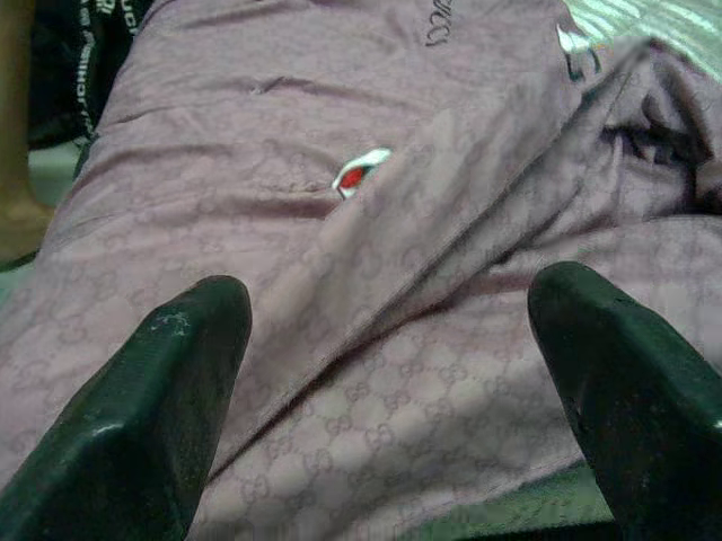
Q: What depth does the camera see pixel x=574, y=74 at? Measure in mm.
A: 241
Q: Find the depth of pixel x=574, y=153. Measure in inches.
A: 9.8
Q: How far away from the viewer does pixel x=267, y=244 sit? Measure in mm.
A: 247
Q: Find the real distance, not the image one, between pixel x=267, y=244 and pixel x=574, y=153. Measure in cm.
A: 17.2
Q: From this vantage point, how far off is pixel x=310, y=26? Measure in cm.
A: 48.3
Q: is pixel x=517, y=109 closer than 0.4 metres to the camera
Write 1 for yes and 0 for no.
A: 1
